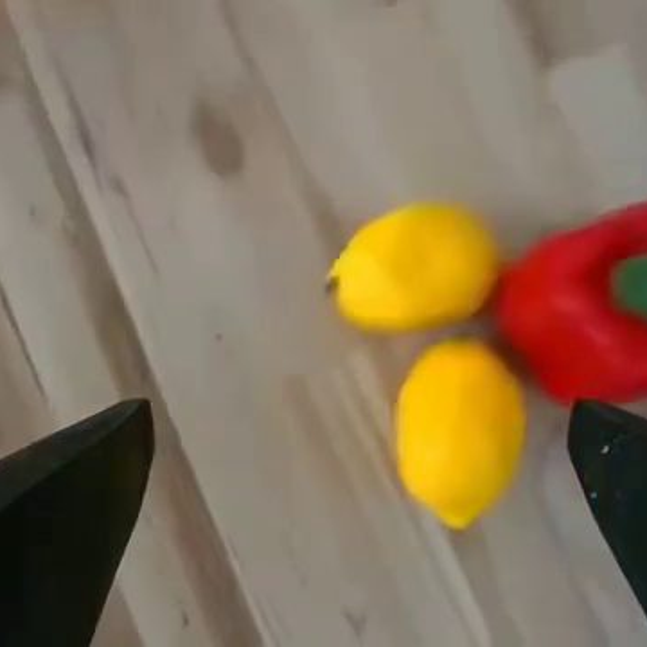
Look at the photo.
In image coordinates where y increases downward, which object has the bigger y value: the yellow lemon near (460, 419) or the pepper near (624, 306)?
The yellow lemon
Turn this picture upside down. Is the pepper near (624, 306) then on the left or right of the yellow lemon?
Left
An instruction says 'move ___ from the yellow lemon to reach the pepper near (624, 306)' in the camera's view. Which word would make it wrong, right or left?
Left
